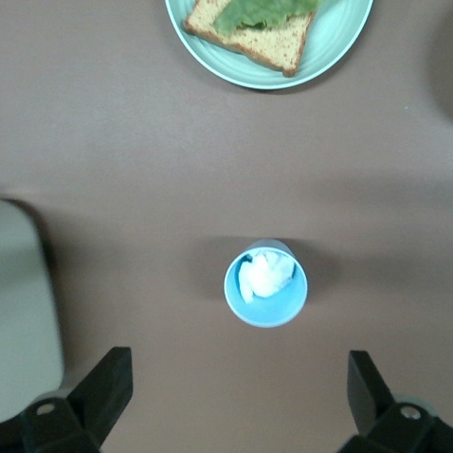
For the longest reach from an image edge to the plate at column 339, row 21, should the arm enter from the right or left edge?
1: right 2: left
2

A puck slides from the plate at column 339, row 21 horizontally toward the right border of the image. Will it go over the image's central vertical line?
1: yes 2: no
2

